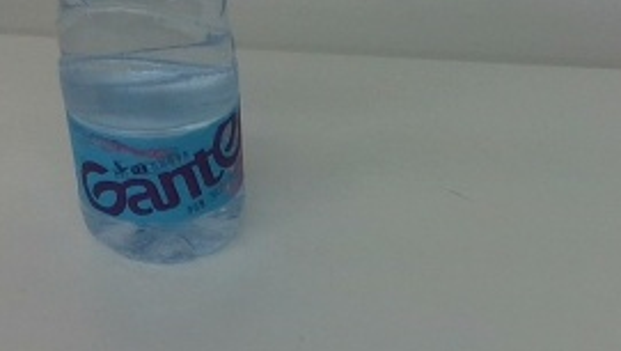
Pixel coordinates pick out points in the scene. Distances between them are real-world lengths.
measured distance pixel [498, 63] to pixel [496, 108]: 0.109 m
lens-to-pixel [299, 269] distance: 0.416 m
pixel [498, 63] camera distance: 0.644 m
camera depth of pixel [473, 244]: 0.433 m
